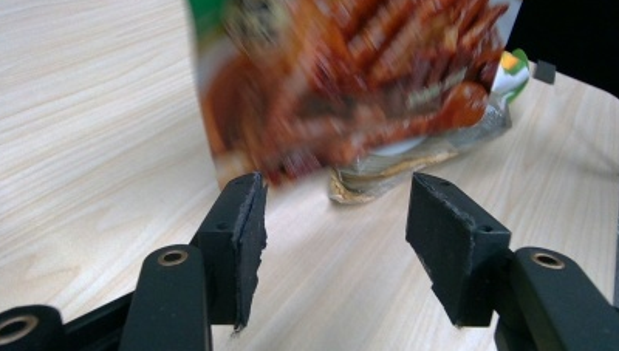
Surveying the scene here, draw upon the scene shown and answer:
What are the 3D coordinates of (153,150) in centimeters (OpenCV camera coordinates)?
(-10.3, -1.6, 22.3)

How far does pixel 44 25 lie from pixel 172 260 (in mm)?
353

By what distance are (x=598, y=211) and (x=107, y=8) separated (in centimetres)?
46.5

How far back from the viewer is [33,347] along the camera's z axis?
47mm

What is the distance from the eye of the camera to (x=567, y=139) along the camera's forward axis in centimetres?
29.1

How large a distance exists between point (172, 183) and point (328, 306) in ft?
0.391

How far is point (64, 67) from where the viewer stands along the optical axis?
0.268 meters

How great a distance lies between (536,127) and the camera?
29.9 centimetres

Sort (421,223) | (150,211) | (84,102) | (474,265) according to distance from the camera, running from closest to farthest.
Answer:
(474,265) → (421,223) → (150,211) → (84,102)

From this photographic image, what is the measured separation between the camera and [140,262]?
172 mm

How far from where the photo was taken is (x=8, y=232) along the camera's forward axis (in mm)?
173

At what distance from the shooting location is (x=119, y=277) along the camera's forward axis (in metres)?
0.165

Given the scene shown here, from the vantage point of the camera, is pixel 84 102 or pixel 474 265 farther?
pixel 84 102

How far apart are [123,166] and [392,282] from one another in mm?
177

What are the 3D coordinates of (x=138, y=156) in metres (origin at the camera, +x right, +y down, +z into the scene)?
(-0.111, -0.012, 0.218)

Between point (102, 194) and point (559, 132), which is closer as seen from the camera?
point (102, 194)

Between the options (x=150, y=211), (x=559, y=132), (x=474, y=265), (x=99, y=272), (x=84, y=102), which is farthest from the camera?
(x=559, y=132)

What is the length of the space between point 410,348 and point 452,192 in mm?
108

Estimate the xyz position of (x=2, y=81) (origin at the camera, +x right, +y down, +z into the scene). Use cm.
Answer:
(-22.9, -7.0, 24.8)

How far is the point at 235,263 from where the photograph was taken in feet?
0.238

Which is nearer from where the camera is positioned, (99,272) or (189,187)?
(99,272)

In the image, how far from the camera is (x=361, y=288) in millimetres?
178

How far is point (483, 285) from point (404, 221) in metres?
0.138
